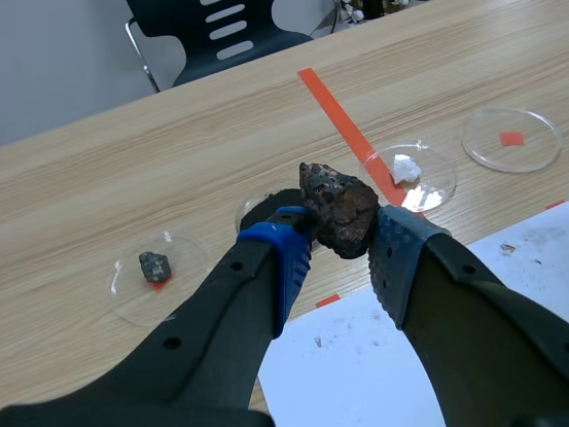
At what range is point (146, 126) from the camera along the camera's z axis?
515 mm

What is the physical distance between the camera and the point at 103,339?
1.107ft

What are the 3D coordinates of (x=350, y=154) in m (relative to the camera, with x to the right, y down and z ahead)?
(0.069, -0.061, 0.421)

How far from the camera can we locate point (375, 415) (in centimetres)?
26.3

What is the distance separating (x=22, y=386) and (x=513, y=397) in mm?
369

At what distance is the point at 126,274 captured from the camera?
0.38 m

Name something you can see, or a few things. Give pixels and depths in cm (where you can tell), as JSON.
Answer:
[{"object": "rough dark-brown mineral", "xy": [335, 202]}, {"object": "small grey stone", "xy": [154, 268], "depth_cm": 35.1}]

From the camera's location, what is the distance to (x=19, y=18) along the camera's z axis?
3.098 feet

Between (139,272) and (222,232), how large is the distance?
0.274 feet

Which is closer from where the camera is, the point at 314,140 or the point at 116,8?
the point at 314,140

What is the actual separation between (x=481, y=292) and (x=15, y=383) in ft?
1.22

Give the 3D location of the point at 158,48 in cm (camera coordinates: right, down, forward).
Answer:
(-35.4, -46.5, 116.9)

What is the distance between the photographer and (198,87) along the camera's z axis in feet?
1.81

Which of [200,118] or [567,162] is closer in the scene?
[567,162]

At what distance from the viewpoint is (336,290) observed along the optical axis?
0.33m

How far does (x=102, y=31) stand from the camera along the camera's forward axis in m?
1.03

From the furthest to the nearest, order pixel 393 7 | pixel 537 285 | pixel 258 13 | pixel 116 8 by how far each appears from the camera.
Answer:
1. pixel 393 7
2. pixel 258 13
3. pixel 116 8
4. pixel 537 285

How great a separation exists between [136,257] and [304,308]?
0.17 metres
